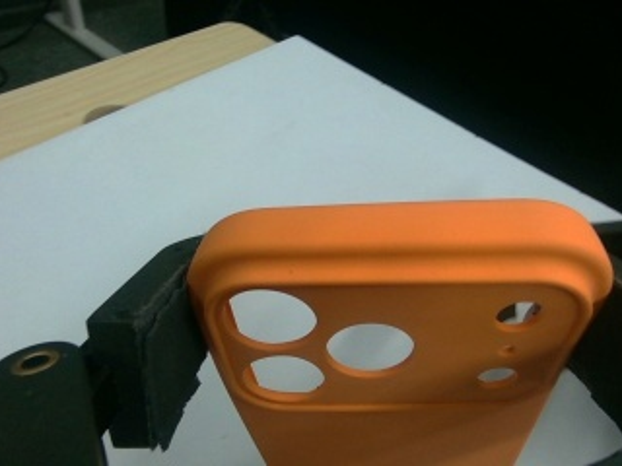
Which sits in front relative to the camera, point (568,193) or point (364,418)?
Point (364,418)

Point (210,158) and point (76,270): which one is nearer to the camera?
Point (76,270)

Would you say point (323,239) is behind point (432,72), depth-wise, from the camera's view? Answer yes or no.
No

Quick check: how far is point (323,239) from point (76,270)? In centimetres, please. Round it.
25 cm

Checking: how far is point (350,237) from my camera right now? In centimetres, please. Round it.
6 cm

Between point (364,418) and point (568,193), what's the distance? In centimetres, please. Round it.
42 cm

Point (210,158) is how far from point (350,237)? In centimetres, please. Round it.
30 cm

